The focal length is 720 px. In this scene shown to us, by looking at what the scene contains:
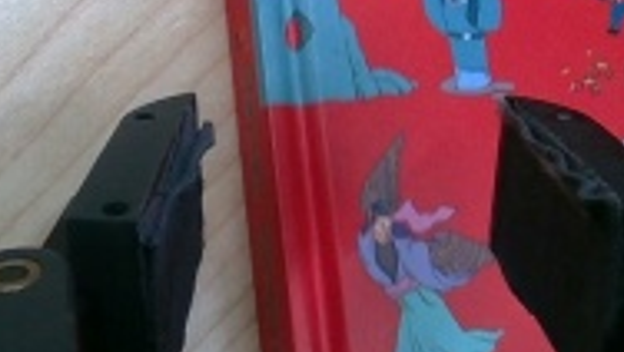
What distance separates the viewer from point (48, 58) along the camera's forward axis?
10.6cm

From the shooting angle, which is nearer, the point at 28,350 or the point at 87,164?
the point at 28,350

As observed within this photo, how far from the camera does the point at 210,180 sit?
0.355 feet

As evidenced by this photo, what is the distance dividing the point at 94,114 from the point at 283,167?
1.24 inches

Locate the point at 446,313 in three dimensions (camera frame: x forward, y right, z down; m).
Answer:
(0.111, 0.020, 0.021)

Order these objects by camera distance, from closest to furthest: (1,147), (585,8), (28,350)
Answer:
(28,350), (1,147), (585,8)

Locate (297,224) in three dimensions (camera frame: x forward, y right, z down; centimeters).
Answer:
(10.0, -0.2, 0.7)

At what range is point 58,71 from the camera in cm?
10.7

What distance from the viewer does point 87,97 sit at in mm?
109

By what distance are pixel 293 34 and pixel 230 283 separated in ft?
0.13

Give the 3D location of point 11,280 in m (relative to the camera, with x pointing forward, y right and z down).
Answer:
(0.068, -0.029, 0.010)

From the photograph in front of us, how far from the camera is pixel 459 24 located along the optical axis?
125 millimetres

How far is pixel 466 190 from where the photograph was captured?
0.12 m

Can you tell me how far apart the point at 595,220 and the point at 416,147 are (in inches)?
1.70

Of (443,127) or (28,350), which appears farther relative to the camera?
(443,127)

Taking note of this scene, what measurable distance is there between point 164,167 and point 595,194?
0.148 feet

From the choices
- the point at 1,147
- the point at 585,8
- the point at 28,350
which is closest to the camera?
the point at 28,350

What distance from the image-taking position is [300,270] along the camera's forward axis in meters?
0.10

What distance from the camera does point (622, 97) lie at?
15.3 cm

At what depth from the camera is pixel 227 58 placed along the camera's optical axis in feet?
0.40
